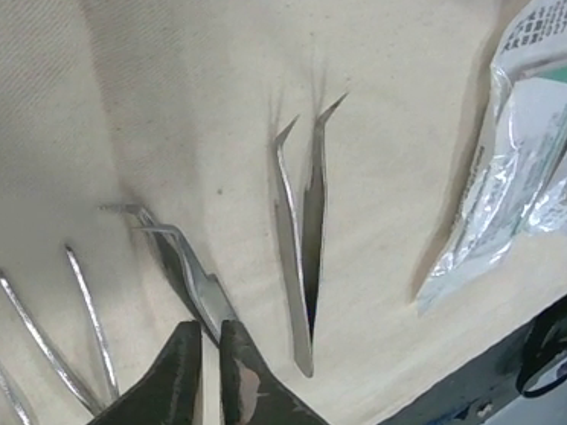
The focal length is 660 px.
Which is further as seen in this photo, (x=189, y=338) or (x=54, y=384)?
(x=54, y=384)

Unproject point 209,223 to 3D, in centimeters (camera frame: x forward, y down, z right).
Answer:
(16.1, 0.3, -1.8)

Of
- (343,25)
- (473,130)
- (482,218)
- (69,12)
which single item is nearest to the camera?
(69,12)

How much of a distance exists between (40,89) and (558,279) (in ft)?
0.99

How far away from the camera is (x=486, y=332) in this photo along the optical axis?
33.5 centimetres

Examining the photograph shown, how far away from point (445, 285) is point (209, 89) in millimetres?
159

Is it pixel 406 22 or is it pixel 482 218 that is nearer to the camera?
pixel 406 22

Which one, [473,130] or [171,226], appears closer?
[171,226]

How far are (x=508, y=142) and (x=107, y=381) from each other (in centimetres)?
14.5

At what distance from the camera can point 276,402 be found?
93 mm

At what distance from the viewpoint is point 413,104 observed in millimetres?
184

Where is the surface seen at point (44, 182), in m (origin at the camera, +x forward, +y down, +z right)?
(0.125, -0.006, -0.047)

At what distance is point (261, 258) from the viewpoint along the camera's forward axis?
184 millimetres

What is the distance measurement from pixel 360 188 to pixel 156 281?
66 mm

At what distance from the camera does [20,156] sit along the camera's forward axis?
0.12m

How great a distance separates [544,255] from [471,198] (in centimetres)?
10.9

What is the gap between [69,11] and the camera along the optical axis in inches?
4.27

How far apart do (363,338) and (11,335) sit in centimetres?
14.6

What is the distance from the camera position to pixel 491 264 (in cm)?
27.8

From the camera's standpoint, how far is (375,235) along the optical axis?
214 mm

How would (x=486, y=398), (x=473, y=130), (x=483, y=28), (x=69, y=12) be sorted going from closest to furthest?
(x=69, y=12) < (x=483, y=28) < (x=473, y=130) < (x=486, y=398)

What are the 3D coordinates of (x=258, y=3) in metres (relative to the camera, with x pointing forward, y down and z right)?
(0.132, -0.041, -0.005)

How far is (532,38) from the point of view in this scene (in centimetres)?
19.6
